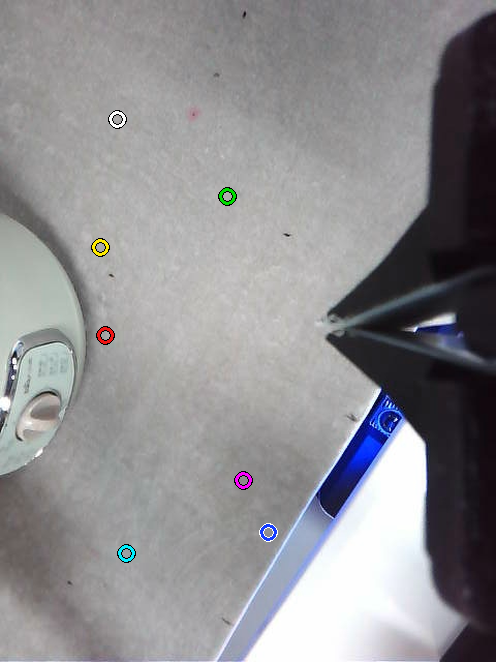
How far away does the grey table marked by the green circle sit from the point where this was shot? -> Estimated at 40.8 centimetres.
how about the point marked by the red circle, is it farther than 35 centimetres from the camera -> yep
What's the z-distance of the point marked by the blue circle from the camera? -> Somewhere near 41.4 centimetres.
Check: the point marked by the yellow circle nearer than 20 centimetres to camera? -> nope
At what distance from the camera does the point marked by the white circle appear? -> The depth is 42.5 centimetres.
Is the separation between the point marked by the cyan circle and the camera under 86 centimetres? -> yep
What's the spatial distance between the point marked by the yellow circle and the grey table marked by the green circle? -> It comes to 13.0 centimetres.
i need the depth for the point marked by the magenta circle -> The camera is 41.8 centimetres from the point marked by the magenta circle.
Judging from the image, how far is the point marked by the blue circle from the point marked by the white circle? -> Close to 39.4 centimetres.
